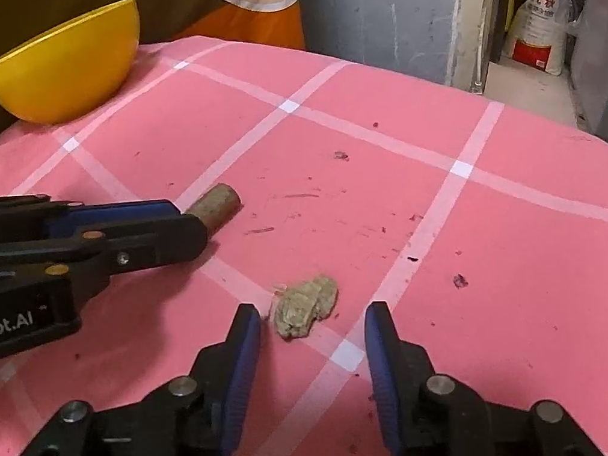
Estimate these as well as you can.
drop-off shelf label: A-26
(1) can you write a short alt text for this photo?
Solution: a robot gripper reaches toward a small crumbly lump on a pink checked surface.
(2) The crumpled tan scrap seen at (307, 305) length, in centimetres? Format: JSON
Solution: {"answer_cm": 2.5}
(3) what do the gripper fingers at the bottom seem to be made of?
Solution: some kind of plastic or rubber
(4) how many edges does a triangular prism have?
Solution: a triangular prism has nine edges.
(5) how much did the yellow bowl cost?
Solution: i can't tell what the bowl cost just from a photo.
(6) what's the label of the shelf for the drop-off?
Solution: A-26
